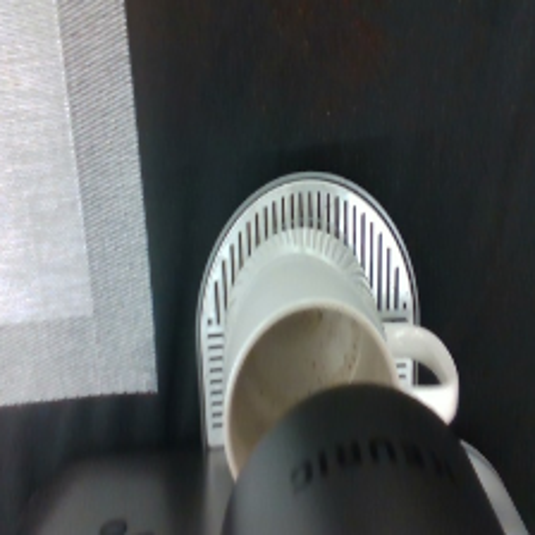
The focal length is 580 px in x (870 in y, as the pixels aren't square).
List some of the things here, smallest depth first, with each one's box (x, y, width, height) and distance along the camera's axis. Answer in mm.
- white mug: [225, 229, 234, 249], 393 mm
- white placemat: [0, 0, 155, 404], 408 mm

